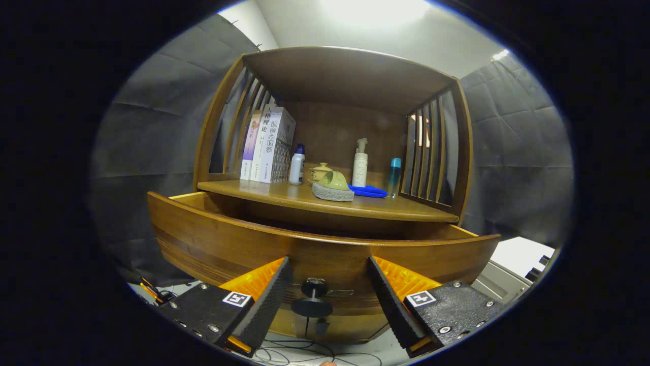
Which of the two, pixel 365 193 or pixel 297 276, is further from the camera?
pixel 365 193

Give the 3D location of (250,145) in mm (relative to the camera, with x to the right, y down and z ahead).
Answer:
(-226, -146, 423)

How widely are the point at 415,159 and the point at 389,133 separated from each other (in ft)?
0.579

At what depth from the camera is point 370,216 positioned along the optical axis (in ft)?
0.835

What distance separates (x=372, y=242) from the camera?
14.4 centimetres

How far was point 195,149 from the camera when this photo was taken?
66.2cm

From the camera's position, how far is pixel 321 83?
1.351 ft

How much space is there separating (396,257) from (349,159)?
1.647 feet

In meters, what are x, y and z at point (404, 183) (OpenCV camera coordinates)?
(0.280, -0.025, 0.578)

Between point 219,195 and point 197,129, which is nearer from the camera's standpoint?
point 219,195

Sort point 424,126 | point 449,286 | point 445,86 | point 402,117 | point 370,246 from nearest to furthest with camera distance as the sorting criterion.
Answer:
point 449,286 < point 370,246 < point 445,86 < point 424,126 < point 402,117

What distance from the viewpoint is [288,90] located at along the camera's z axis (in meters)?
0.471

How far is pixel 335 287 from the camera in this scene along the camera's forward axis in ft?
0.471

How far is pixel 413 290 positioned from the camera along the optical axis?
77 mm

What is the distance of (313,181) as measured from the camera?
49.1cm

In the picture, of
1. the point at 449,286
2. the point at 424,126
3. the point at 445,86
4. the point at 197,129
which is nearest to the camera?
the point at 449,286

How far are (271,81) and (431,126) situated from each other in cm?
51.6

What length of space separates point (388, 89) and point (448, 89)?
0.616 ft

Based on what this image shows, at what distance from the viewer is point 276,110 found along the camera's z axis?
41.1 centimetres

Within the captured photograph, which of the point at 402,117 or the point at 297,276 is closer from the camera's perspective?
the point at 297,276

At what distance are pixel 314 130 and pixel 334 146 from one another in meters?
0.105

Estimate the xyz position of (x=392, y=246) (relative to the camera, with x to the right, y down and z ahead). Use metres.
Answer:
(0.060, 0.062, 0.142)

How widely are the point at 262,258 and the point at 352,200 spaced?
0.218 m
